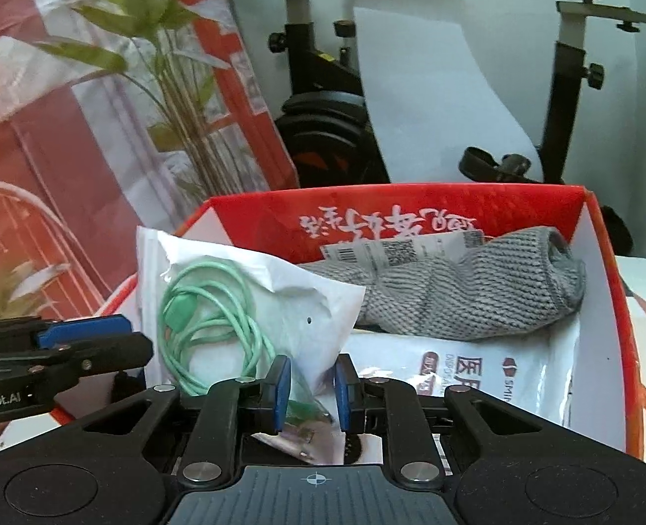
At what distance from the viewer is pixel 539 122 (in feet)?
2.721

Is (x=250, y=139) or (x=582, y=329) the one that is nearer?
(x=582, y=329)

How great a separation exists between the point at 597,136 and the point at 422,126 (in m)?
0.571

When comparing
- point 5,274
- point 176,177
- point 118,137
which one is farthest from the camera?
point 176,177

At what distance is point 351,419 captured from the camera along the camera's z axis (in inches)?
3.55

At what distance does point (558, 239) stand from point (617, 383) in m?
0.097

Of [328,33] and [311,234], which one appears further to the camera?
[328,33]

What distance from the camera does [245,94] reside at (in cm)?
70.9

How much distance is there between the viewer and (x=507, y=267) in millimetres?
187

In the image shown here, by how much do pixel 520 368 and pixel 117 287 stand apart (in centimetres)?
55.4

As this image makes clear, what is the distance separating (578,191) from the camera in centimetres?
18.5

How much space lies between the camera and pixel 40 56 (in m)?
0.344

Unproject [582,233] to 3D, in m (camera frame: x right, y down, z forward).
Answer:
(0.157, -0.019, 0.184)

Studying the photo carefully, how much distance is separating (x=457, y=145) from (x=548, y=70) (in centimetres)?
40.1

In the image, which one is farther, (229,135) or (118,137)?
(229,135)

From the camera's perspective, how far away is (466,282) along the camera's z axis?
212 millimetres

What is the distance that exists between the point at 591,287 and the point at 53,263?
22.87 inches

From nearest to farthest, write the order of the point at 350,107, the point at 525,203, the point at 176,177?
the point at 525,203
the point at 176,177
the point at 350,107

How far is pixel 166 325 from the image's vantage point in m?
0.167

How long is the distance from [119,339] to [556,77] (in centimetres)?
78.9

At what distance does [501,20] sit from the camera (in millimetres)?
716

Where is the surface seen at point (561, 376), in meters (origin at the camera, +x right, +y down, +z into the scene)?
(0.126, 0.058, 0.158)

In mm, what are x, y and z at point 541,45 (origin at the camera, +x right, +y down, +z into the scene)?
(561, -560, 705)
